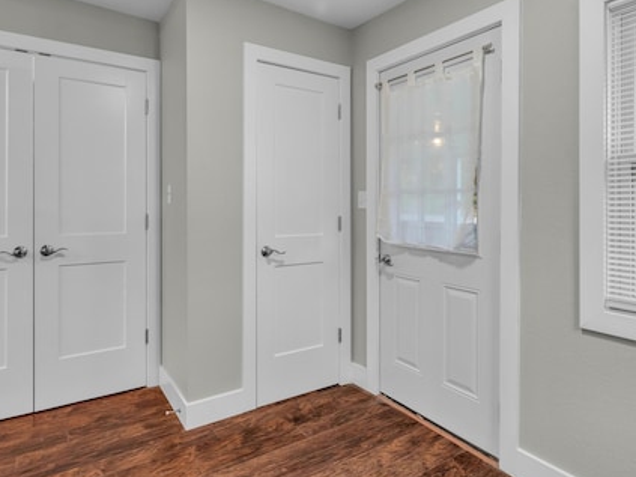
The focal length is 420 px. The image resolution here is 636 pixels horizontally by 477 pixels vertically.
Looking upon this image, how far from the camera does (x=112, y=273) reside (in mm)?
2641

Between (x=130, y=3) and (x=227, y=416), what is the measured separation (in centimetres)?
258

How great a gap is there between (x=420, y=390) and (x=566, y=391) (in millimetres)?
890

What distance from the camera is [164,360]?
109 inches

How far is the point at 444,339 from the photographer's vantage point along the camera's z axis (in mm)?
2408

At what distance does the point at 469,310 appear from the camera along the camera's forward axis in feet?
7.44

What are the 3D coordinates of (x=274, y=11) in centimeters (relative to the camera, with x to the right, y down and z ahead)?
(-28, -142, 251)

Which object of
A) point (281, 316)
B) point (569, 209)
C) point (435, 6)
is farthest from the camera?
point (281, 316)

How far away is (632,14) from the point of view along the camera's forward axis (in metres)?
1.58

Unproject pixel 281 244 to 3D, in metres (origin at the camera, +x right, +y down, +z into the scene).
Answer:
(-0.24, 0.03, 2.66)

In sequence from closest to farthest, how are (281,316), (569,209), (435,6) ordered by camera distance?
1. (569,209)
2. (435,6)
3. (281,316)

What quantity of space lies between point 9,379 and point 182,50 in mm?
2131

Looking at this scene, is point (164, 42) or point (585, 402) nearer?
point (585, 402)

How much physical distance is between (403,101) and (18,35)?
7.44 ft

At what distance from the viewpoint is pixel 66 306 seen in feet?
8.24

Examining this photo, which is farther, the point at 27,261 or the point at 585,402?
the point at 27,261

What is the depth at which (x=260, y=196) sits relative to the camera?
254 cm

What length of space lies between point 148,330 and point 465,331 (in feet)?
6.57

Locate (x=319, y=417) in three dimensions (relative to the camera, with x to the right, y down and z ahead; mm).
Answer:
(2, 1048, 2524)

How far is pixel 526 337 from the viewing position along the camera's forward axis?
195 centimetres

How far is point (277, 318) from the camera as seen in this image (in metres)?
2.69

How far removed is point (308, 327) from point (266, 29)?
1931 mm
